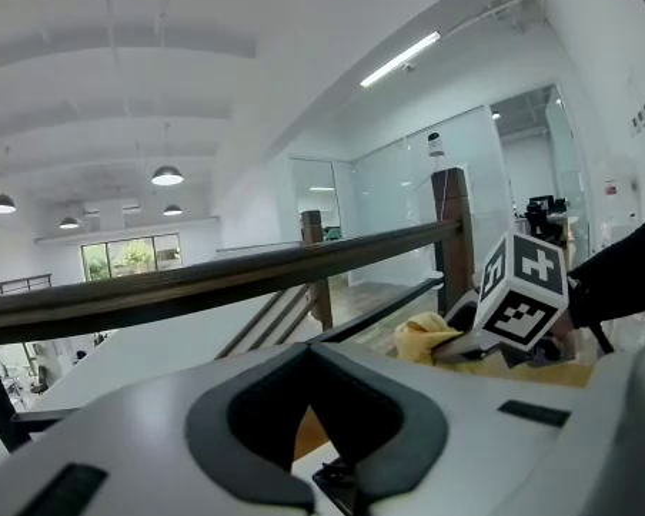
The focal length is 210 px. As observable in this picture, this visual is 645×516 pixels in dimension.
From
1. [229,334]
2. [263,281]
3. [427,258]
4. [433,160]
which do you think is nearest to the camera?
[263,281]

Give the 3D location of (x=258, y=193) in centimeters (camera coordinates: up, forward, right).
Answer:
(107.4, 335.4, -104.8)

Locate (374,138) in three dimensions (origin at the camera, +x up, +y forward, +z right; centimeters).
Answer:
(198.7, 326.2, 90.1)

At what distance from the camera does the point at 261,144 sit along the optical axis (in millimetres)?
2445

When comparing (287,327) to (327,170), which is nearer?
(287,327)

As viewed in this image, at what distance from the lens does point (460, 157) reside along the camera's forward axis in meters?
2.40

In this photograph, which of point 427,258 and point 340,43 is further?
point 427,258

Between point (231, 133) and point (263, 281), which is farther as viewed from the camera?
point (231, 133)

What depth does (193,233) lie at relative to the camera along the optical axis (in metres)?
5.26

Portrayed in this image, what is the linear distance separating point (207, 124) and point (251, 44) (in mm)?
1815

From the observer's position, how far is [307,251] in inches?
17.73

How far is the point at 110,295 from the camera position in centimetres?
23.5

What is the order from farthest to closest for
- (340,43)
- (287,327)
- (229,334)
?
1. (287,327)
2. (229,334)
3. (340,43)

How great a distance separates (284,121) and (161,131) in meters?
2.99

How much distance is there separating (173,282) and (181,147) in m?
5.06

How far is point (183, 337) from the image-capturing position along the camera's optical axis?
5.033ft

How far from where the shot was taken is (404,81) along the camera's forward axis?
2537 millimetres

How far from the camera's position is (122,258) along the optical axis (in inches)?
175.60

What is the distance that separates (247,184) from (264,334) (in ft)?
9.38

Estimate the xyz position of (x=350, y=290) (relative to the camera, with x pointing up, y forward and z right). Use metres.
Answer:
(-0.573, 3.817, 0.496)

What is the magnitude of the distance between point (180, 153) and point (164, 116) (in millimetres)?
1334

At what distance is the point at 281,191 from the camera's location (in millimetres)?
3066

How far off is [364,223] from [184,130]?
392.2 cm
